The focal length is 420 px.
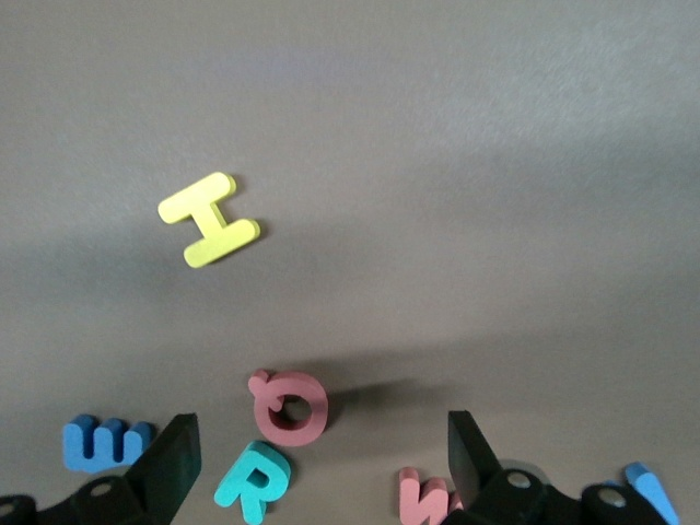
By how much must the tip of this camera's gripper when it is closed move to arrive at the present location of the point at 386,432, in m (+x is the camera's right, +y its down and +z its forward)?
(0.026, 0.016, 0.027)

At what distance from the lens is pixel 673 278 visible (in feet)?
0.562

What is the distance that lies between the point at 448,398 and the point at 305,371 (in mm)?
64

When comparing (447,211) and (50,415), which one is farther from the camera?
(50,415)

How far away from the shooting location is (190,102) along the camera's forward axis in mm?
167

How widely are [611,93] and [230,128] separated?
0.486 feet

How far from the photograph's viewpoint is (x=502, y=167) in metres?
0.167

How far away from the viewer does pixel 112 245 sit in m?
0.180

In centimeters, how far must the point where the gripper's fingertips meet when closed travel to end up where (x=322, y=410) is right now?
1.7

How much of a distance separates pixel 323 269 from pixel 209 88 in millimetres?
85

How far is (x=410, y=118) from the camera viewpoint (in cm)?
16.5

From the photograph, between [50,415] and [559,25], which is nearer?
[559,25]

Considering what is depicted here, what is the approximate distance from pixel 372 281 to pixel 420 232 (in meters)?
0.028

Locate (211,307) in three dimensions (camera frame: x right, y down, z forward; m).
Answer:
(-0.061, 0.019, 0.183)

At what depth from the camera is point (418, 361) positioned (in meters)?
0.183

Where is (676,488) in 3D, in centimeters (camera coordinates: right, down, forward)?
(14.5, 10.0, 18.8)

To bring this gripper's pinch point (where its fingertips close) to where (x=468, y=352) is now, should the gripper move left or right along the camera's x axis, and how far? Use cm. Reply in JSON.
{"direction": "right", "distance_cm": 6.1}

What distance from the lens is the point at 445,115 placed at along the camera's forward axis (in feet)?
0.538

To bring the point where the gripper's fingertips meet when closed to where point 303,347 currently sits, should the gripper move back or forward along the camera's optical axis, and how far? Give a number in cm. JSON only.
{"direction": "forward", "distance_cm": 2.1}

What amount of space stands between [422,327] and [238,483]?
109 mm

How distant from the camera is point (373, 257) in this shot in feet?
0.576

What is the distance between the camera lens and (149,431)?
7.66 inches

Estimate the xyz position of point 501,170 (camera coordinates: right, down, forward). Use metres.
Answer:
(0.059, -0.037, 0.167)

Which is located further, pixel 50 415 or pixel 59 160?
pixel 50 415

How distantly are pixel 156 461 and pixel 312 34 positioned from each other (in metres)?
0.154
